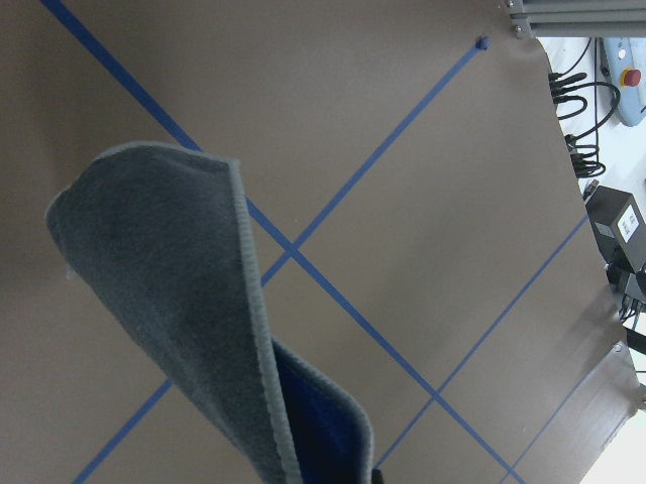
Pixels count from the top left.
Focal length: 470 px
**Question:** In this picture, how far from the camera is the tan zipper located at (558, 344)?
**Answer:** Not in frame.

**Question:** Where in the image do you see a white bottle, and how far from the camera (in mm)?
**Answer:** Not found.

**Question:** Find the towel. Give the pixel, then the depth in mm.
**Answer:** (173, 292), 179 millimetres

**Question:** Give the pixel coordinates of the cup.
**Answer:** Not found.

